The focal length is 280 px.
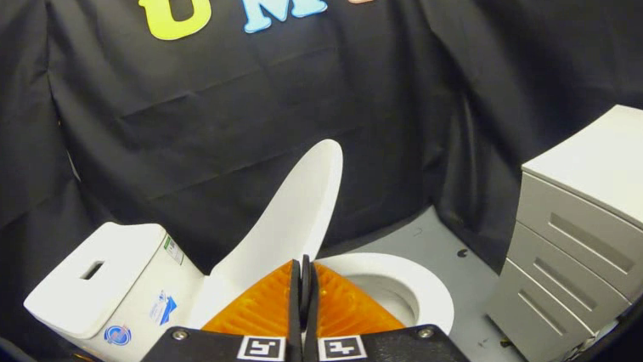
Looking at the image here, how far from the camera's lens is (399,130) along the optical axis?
3.874ft

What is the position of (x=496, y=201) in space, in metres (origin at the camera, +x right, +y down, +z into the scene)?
(0.673, 0.114, 0.925)

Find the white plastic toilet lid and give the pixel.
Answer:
(292, 212)

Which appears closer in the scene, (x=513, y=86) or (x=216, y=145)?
(x=513, y=86)

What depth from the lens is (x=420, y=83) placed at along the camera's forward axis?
3.590 ft

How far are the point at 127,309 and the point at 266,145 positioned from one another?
0.875 meters

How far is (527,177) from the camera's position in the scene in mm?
377

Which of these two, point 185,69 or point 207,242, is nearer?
point 185,69

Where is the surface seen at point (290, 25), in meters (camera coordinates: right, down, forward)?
(-0.120, -0.712, 0.953)

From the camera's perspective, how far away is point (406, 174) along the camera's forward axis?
1256 millimetres

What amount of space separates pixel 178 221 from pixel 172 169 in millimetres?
258

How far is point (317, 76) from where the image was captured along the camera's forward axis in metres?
1.034

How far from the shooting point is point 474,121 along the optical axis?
93.8cm

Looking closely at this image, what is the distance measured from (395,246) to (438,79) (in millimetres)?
835

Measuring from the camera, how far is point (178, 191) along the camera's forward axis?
1039 millimetres

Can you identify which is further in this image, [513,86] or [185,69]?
[185,69]

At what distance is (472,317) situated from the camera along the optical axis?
65.2cm

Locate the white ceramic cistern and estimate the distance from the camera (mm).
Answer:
(114, 285), 307 mm

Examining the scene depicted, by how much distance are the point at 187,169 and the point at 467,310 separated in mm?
1164
